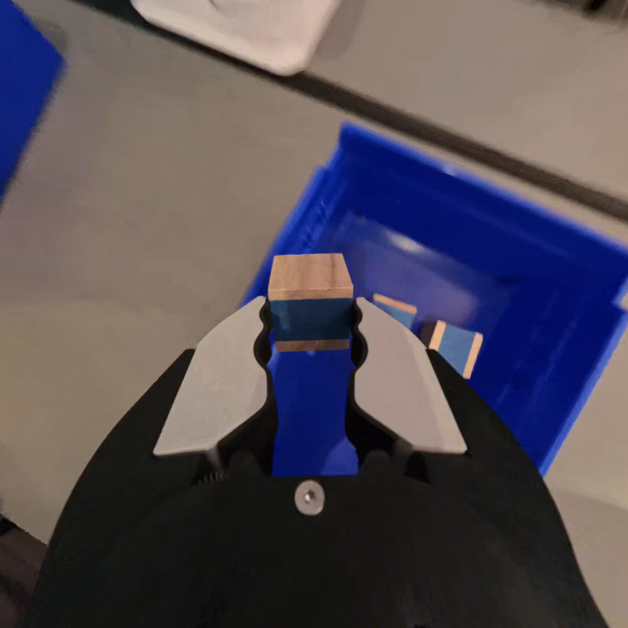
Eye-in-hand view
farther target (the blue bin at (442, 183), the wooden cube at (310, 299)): the blue bin
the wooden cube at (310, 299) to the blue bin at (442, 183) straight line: 137 millimetres
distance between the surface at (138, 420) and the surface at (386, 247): 253 millimetres
